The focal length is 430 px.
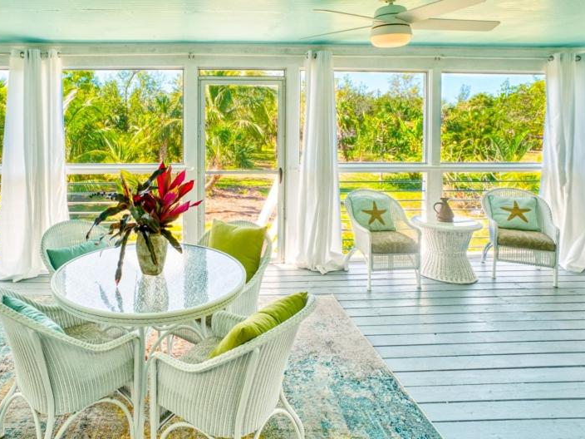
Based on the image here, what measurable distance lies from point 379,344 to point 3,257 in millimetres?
3696

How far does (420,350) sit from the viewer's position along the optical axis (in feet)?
9.19

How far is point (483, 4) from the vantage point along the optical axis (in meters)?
3.20

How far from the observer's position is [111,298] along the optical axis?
1.79 m

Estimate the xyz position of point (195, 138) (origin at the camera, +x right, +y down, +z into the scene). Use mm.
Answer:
(-1033, -864, 4595)

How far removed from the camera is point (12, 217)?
13.9 ft

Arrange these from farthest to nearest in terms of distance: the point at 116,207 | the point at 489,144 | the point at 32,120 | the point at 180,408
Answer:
1. the point at 489,144
2. the point at 32,120
3. the point at 116,207
4. the point at 180,408

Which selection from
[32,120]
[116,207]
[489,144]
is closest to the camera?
[116,207]

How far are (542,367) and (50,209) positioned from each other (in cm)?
434

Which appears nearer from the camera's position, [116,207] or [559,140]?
[116,207]

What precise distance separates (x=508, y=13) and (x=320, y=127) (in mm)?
1870

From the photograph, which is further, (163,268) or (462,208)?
(462,208)

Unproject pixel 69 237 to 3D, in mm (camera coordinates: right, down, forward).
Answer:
(-1421, 114, 2722)

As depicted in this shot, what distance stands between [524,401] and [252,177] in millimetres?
3300

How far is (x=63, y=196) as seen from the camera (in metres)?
4.35

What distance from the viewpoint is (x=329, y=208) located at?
4567 millimetres

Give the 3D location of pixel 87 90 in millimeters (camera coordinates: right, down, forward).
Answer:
(-2178, -1374, 4552)

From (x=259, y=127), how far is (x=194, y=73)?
0.88 metres

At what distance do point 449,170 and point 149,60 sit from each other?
348 centimetres

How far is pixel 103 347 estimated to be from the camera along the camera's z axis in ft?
5.28

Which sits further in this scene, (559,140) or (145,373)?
(559,140)

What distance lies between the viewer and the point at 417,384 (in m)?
2.40

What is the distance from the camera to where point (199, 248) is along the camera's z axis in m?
2.65
